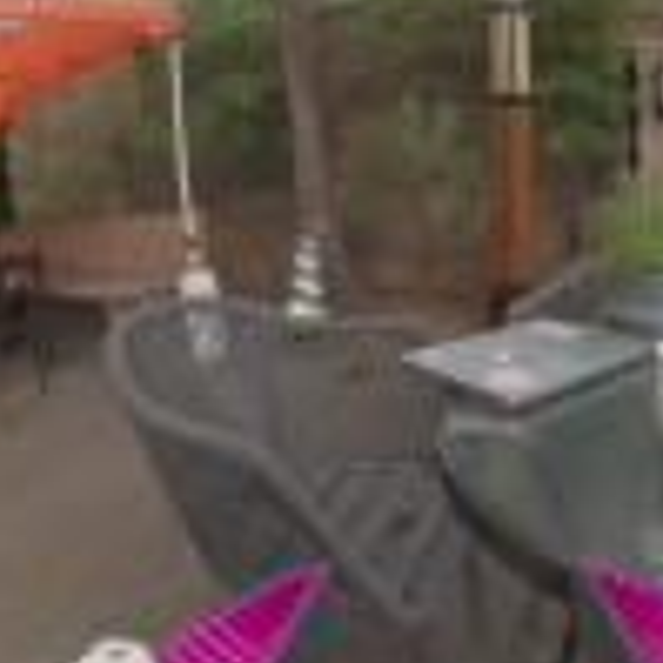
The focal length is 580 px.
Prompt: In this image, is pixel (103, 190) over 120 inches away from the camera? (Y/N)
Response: Y

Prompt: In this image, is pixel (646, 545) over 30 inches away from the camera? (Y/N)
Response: N

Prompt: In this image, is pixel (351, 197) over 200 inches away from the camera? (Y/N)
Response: N

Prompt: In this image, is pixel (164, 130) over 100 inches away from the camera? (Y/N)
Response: Y

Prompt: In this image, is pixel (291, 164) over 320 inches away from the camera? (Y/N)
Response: N

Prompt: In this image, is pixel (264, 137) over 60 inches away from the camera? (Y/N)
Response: Y

